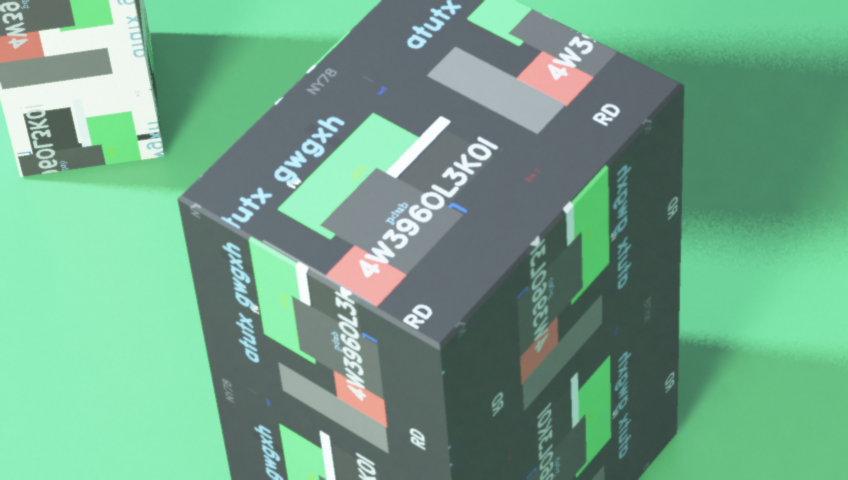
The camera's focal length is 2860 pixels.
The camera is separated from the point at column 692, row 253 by 70.8 cm.
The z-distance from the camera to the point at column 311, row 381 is 58.3 cm.
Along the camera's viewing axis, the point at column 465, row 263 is 55.1 cm out.
